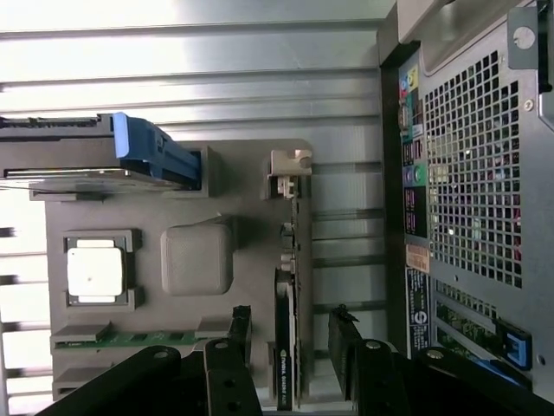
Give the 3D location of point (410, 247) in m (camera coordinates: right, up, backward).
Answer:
(0.104, -0.027, -0.263)

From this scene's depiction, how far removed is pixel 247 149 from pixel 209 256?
6.14 inches

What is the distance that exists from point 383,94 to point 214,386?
0.25 m

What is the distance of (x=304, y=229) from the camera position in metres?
0.28

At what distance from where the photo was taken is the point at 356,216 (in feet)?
0.95

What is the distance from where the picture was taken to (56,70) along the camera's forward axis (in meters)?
0.28

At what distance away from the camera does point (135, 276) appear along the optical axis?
28.0cm

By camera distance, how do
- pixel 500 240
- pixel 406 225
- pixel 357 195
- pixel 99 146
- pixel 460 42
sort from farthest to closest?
pixel 357 195 → pixel 406 225 → pixel 460 42 → pixel 500 240 → pixel 99 146

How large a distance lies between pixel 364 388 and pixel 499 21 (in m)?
0.17

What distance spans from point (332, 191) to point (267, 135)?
7.3cm

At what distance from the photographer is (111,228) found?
27.8 centimetres

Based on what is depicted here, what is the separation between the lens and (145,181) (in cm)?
17.0

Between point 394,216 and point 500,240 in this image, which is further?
point 394,216

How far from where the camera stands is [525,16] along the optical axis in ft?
0.44

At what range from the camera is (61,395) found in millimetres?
258

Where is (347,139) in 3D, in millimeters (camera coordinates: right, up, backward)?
(60, 61, -288)

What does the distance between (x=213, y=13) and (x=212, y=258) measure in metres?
0.23

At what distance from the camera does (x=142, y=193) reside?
0.913ft

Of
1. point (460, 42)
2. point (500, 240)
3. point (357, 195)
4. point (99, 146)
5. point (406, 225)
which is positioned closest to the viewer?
point (99, 146)

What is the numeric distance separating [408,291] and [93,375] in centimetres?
26.0

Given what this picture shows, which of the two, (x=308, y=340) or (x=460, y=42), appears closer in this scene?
(x=460, y=42)

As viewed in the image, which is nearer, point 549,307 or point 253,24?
point 549,307

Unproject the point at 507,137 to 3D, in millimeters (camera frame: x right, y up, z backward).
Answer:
(108, 35, -157)
